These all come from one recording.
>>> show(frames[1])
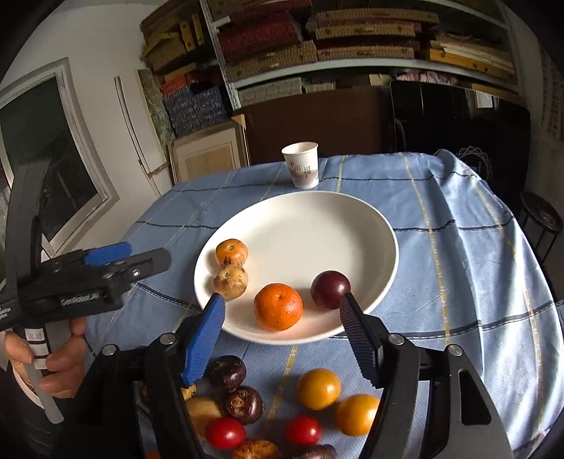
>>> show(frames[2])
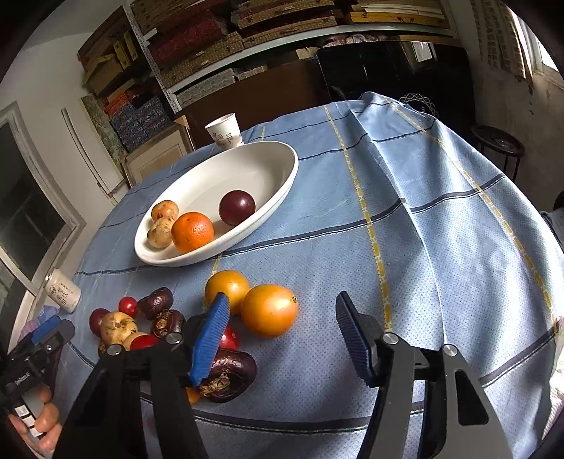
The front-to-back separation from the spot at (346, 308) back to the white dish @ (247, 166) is 9.8 inches.
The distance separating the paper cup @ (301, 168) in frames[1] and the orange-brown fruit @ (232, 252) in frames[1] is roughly 9.0 inches.
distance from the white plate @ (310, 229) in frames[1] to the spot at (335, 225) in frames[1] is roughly 1.5 inches
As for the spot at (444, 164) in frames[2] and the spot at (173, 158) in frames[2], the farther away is the spot at (173, 158) in frames[2].
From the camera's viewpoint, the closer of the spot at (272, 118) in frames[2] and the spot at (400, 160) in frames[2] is the spot at (400, 160) in frames[2].
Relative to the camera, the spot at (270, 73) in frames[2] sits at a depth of 37.0 inches.
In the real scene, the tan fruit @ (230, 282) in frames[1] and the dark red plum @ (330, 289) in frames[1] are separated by 4.4 inches, point to point.
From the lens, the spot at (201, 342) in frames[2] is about 2.9 inches away.
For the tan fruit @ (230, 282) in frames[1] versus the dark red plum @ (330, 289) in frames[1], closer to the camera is the dark red plum.
